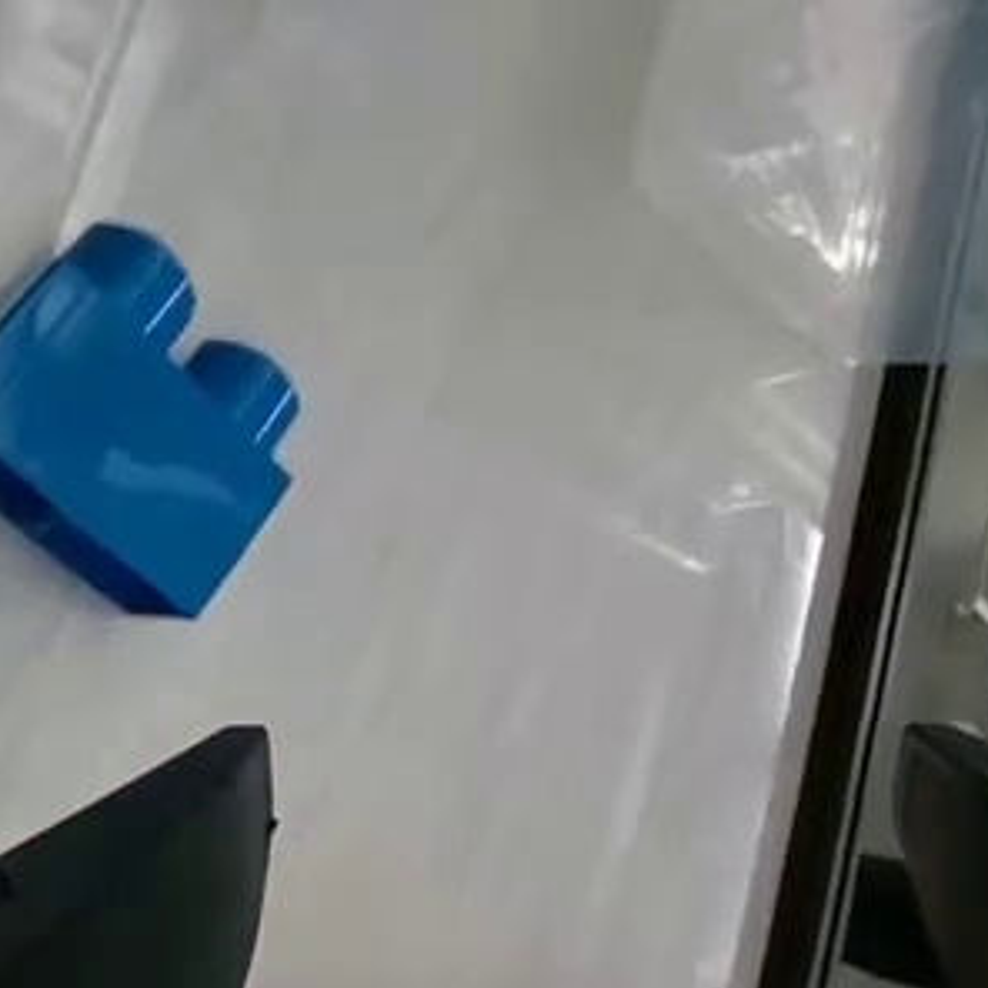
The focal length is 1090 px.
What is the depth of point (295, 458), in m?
0.268
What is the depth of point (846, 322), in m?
0.418
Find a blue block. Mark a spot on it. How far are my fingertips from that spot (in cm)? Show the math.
Where the fingertips would meet: at (580, 790), depth: about 10.9 cm
Blue block: at (108, 422), depth: about 20.5 cm
Ahead = object depth - fingertip depth = 20.5 - 10.9 = 9.6 cm
Right of the fingertips: about -8.0 cm
Down from the fingertips: about -5.3 cm
Total distance = sqrt(ahead^2 + right^2 + down^2) = sqrt(9.6^2 + (-8.0)^2 + (-5.3)^2) = 13.6 cm
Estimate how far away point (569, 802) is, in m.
0.337
